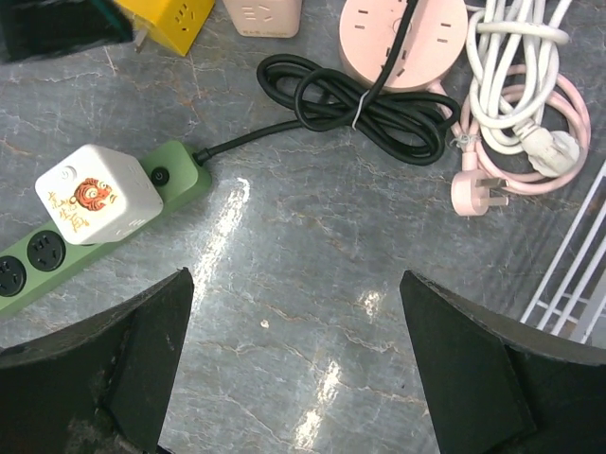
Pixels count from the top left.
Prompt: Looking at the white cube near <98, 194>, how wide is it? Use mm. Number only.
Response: 74

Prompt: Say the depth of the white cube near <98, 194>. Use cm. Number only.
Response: 25.5

